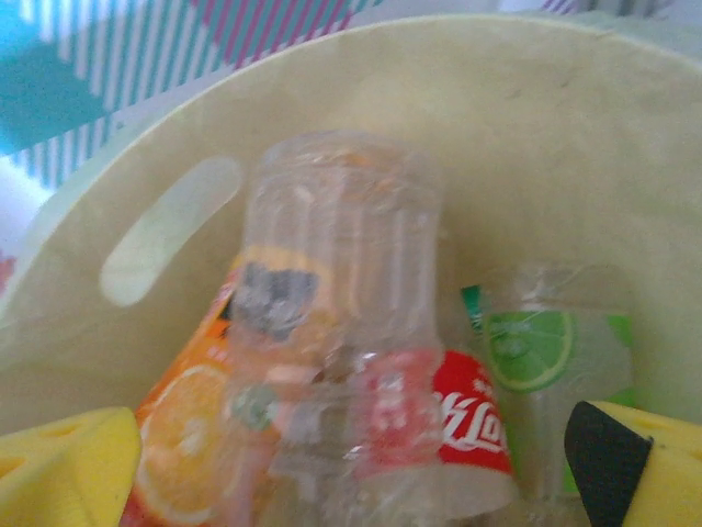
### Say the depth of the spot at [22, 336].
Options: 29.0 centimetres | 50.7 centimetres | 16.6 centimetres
16.6 centimetres

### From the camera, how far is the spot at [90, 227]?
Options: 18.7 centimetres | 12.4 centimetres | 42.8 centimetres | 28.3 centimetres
18.7 centimetres

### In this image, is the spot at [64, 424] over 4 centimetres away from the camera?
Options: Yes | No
Yes

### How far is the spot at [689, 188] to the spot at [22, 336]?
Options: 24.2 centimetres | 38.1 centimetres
24.2 centimetres

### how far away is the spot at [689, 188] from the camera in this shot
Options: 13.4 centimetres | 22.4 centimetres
13.4 centimetres

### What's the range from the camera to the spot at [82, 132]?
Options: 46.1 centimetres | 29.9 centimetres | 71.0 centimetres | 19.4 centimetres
29.9 centimetres

